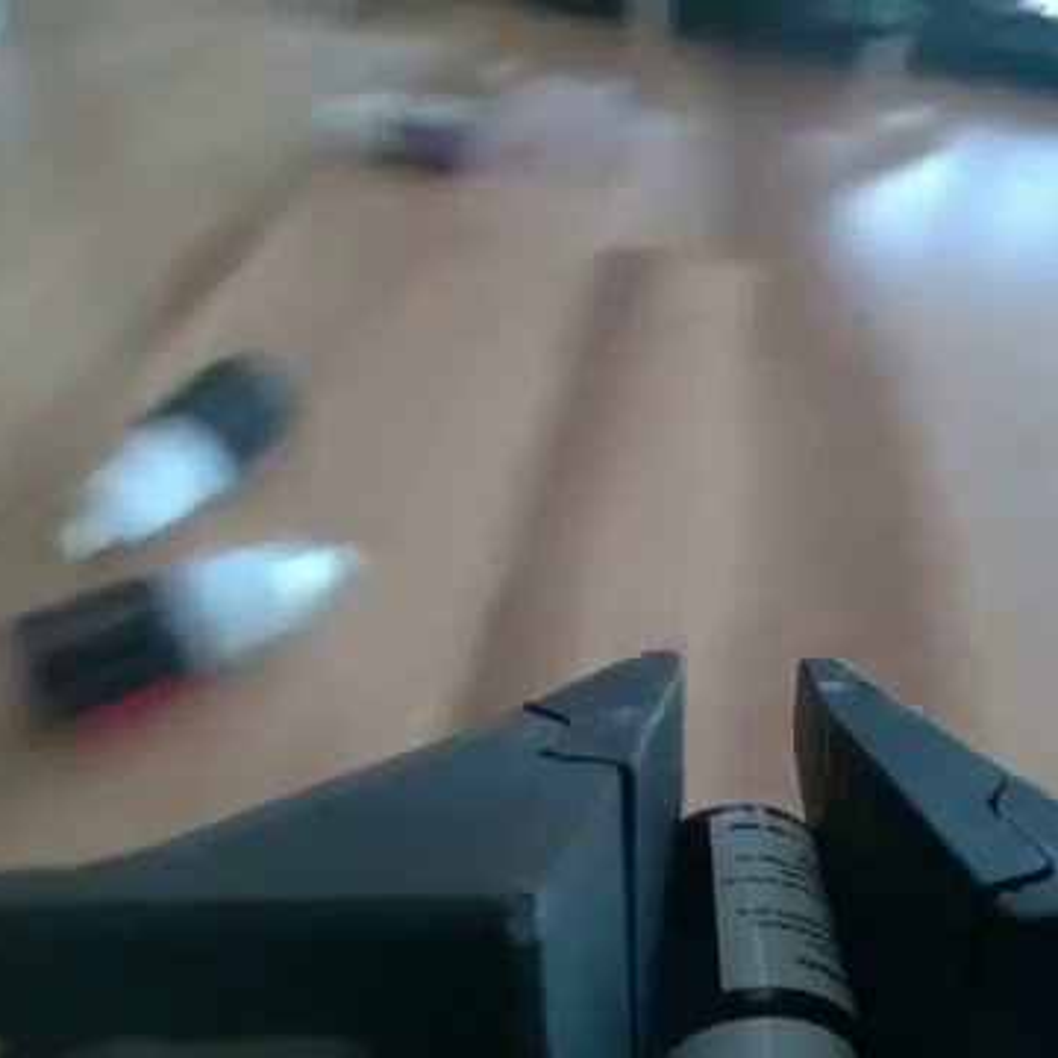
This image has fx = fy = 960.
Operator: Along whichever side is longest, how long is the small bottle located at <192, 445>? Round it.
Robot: About 5 centimeters
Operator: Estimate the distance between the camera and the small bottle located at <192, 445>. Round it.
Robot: About 18 centimeters
